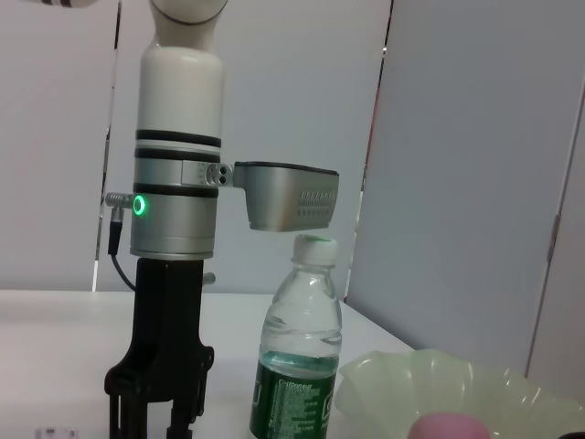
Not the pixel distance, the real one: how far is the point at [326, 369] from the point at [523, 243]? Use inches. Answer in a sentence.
The vector from the point at [326, 369] to the point at [523, 243] has a length of 12.1 in.

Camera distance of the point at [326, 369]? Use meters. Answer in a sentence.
From the lens, the point at [326, 369] is about 0.402 m away.

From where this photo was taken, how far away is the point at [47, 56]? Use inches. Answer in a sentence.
Along the camera's viewing axis, the point at [47, 56] is 28.5 in out.

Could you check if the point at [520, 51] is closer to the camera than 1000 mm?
Yep.

